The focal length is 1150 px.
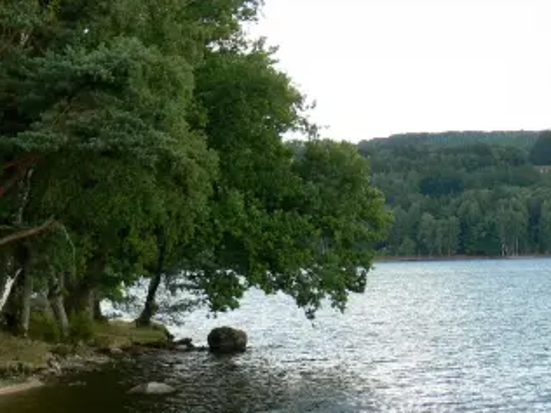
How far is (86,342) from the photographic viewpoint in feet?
162

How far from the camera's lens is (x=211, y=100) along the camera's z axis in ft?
160

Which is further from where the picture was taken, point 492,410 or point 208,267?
point 208,267

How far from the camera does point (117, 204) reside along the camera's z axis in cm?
3354

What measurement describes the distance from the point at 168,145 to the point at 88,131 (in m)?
2.25

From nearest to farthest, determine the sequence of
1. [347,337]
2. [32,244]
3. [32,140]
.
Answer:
[32,140] < [32,244] < [347,337]

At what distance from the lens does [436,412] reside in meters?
34.7

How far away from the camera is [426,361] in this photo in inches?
2047

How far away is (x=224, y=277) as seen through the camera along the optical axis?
5095cm

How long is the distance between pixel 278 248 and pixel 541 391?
1391 centimetres

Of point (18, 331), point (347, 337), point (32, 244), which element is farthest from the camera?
point (347, 337)

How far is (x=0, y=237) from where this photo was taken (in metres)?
37.1

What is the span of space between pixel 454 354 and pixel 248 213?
533 inches

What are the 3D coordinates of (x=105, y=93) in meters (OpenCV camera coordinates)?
(-4.69, -3.12, 31.73)

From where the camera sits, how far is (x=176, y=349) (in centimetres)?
5611

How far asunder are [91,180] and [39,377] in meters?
8.41

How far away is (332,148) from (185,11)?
376 inches

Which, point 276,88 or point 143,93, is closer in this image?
point 143,93

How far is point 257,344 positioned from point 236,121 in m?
18.1

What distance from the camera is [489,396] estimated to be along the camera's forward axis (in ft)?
127

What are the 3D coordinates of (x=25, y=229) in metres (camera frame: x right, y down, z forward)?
(-7.84, 0.70, 35.79)

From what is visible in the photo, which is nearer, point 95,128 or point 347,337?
point 95,128

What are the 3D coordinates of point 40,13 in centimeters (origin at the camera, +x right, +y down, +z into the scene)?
(-666, -549, 3268)
